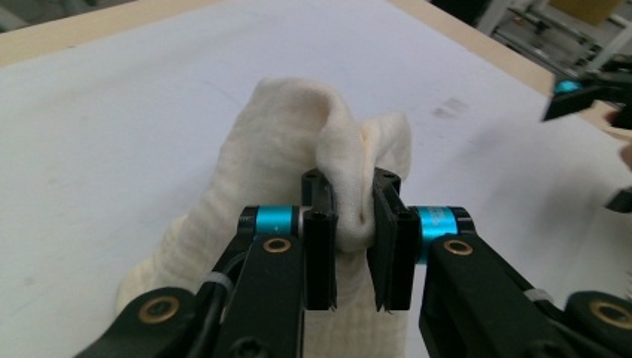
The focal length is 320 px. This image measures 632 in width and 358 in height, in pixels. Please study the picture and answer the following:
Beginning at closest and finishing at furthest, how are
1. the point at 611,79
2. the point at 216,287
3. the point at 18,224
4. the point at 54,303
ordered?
the point at 216,287
the point at 54,303
the point at 18,224
the point at 611,79

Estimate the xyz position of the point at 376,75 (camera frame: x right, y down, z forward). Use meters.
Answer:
(0.068, -0.117, 0.365)

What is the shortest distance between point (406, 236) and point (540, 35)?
253.8 centimetres

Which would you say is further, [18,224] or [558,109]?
[558,109]

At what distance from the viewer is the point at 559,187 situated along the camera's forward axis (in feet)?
1.037

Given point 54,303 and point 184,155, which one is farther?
point 184,155

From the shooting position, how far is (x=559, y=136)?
36.5 cm

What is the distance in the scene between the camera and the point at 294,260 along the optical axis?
0.066 meters

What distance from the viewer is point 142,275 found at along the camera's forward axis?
19.6 centimetres

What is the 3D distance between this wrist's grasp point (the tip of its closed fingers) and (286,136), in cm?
3.7

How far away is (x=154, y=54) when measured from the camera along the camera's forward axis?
31.7cm

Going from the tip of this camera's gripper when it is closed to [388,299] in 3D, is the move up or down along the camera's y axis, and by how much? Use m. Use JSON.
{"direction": "down", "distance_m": 0.023}

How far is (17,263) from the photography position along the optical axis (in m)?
0.191

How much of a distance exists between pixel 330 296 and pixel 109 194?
206 millimetres

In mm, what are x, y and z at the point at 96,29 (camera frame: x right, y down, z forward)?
(-222, -151, 324)

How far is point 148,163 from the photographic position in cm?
24.6

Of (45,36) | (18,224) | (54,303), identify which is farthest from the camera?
(45,36)

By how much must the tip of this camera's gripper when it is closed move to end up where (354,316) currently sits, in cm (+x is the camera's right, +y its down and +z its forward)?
(1.1, 6.7, 6.1)

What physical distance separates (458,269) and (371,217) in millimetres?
33

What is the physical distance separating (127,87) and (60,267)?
0.164 metres

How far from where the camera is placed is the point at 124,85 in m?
0.286

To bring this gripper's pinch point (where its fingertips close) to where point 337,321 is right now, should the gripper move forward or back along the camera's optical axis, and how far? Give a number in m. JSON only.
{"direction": "forward", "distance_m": 0.060}

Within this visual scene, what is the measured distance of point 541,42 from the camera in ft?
6.404

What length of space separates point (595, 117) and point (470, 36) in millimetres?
191

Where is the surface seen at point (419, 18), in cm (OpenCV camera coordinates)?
(15.0, -23.3, 46.8)

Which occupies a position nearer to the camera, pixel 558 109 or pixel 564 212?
pixel 558 109

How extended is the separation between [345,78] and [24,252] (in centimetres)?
30.3
